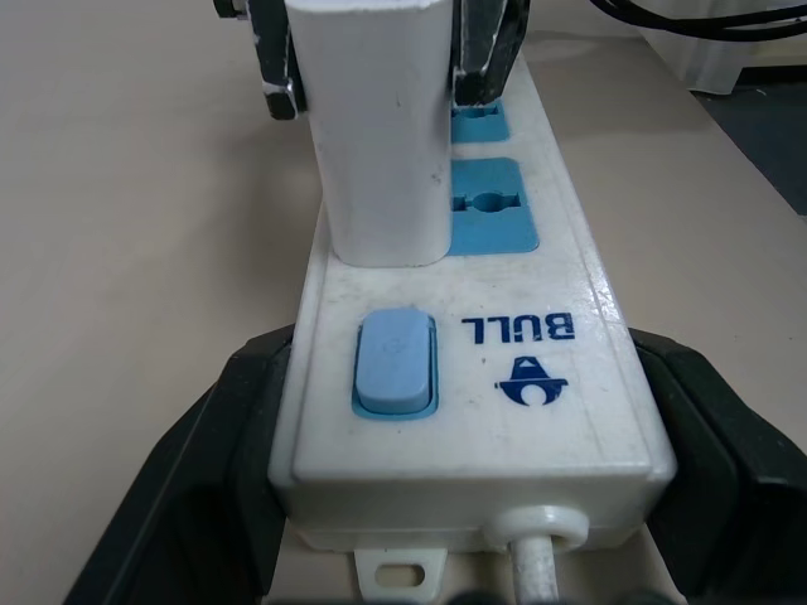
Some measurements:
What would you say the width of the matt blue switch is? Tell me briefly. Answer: Something like 0.5 inches.
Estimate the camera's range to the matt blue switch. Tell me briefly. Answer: Somewhere near 2.9 inches.
